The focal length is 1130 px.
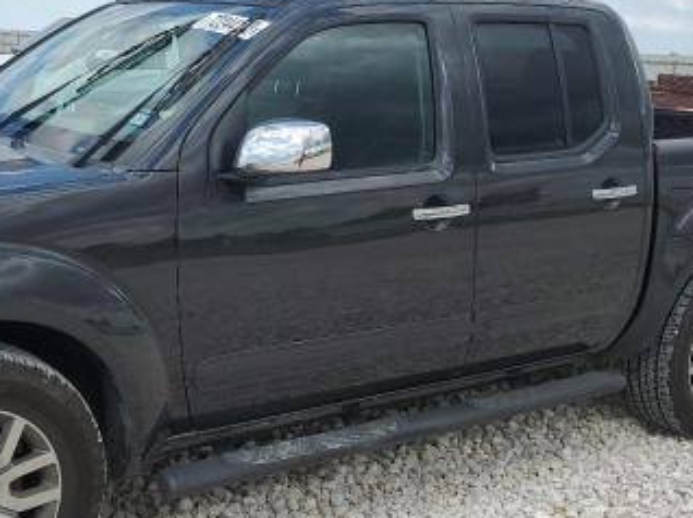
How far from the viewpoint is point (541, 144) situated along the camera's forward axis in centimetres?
441

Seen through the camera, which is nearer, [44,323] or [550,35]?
[44,323]

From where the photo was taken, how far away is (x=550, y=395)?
4578mm

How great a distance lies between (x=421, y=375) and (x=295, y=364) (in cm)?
62

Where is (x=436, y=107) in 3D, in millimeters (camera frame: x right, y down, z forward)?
(318, -540, 4096)

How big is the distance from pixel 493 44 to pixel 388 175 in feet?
2.53

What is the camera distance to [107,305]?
329cm

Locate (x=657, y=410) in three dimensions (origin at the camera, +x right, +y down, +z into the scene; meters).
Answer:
(1.35, 0.66, 5.14)

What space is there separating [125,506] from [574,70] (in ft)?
7.97

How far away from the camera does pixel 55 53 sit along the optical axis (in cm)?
443

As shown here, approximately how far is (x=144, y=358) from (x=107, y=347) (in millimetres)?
136

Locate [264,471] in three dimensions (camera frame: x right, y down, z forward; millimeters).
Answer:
(-268, 695, 3704)

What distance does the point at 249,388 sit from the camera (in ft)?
12.2

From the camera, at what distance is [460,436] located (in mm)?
5042

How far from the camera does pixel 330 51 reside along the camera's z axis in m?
3.85

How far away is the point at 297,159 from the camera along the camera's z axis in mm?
3377

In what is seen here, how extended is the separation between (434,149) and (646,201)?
1.14 meters

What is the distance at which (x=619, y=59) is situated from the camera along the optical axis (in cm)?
478

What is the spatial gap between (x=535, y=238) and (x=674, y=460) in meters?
1.33

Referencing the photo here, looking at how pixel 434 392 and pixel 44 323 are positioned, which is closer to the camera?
pixel 44 323

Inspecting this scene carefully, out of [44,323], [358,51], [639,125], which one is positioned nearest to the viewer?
[44,323]

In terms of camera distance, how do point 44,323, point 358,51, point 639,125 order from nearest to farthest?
point 44,323
point 358,51
point 639,125

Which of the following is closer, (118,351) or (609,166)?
(118,351)
